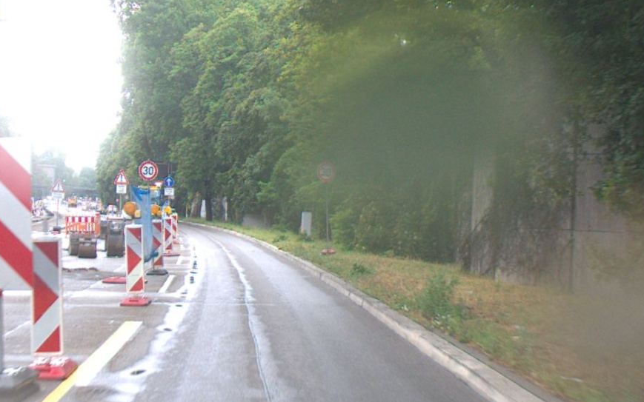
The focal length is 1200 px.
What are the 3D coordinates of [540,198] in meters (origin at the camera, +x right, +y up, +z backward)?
(4.64, 0.04, -25.51)

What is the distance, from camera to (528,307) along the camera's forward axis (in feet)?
55.5

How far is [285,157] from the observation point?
7276cm

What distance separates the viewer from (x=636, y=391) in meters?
8.75

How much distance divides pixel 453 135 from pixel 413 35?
1084cm

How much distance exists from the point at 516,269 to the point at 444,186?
14074 mm

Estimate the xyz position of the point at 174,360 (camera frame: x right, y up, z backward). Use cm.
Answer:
(-155, -159, -1251)

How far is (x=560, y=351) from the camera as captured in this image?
11897mm

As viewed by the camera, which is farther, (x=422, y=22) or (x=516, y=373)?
(x=422, y=22)

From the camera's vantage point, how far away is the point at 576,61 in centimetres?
1922

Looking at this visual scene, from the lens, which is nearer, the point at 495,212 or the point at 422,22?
the point at 495,212

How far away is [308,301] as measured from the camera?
2062cm

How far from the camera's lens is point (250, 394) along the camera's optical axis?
10179 millimetres

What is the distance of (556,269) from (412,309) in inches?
331

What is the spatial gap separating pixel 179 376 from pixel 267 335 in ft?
12.3

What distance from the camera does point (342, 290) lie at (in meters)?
23.9

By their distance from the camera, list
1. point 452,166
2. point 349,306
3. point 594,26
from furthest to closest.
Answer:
1. point 452,166
2. point 349,306
3. point 594,26

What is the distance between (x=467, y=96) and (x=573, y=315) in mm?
31655

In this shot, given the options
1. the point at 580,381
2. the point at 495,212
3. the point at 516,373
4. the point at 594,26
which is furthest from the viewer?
the point at 495,212

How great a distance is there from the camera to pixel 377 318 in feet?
58.6

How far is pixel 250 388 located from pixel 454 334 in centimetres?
437

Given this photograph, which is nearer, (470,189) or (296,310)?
(296,310)

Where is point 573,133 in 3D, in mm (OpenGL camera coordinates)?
(4258, 1091, -20403)
